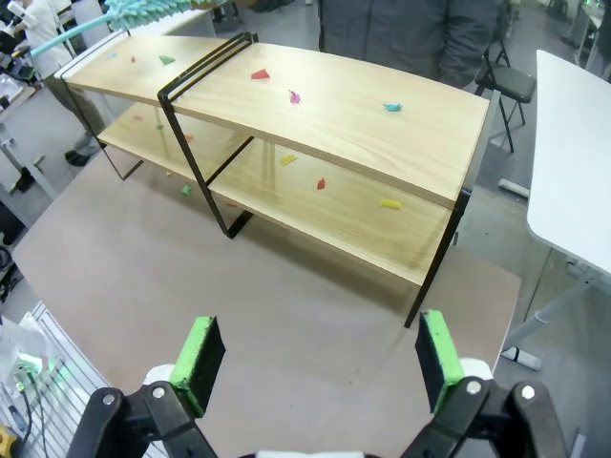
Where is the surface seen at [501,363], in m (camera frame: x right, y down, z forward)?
(0.830, 0.508, 1.208)

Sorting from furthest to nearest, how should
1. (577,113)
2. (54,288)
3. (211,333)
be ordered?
(577,113) > (54,288) > (211,333)

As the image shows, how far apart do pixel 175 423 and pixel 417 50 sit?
2.524 feet

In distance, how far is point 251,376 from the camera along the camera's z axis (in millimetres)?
517

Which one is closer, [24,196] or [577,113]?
[577,113]

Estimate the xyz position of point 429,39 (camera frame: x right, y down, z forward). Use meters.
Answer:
(0.272, -0.422, 0.615)

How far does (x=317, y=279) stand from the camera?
0.594 m

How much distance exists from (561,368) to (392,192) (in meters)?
1.325

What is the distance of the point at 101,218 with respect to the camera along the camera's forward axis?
2.367 ft

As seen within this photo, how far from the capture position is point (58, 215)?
0.750m

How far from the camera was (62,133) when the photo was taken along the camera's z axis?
82.13 inches

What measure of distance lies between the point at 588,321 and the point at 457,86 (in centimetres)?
135.6

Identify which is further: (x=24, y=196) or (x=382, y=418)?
(x=24, y=196)

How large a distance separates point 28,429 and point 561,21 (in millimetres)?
5607

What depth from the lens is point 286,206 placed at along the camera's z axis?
1.700 feet

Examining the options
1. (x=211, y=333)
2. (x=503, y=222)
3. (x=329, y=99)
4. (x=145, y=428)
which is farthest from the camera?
(x=503, y=222)

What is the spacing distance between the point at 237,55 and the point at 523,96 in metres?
1.797

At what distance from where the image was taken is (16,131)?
1929mm

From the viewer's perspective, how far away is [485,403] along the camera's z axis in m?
0.078

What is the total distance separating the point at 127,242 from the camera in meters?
0.676

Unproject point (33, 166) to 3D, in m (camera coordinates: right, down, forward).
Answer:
(-1.400, -0.385, 1.426)

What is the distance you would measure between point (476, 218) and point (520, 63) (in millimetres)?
1768

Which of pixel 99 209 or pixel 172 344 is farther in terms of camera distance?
pixel 99 209
